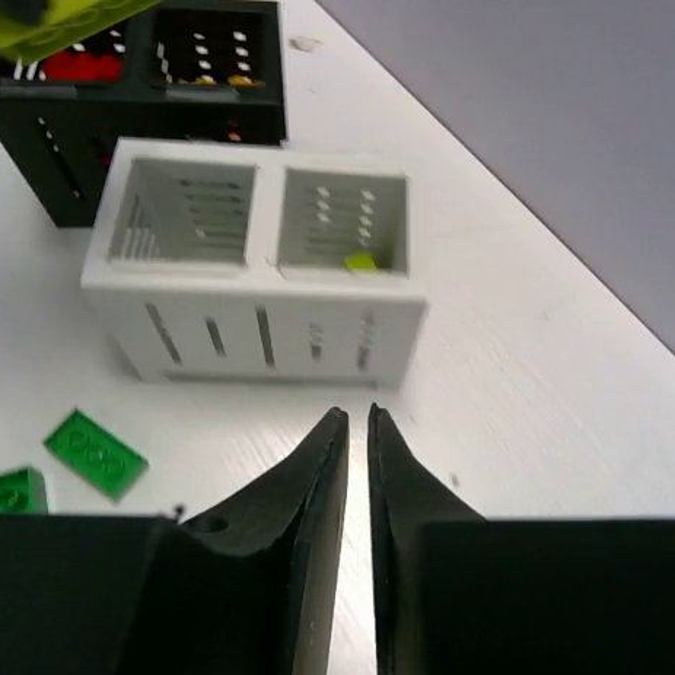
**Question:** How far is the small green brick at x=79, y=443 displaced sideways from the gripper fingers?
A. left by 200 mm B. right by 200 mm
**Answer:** A

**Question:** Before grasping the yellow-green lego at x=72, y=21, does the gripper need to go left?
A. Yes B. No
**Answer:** A

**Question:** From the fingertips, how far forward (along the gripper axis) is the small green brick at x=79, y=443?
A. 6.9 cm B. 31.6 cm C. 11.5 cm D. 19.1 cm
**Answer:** C

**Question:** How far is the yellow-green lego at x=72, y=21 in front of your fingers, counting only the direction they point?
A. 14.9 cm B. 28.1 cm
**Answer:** A

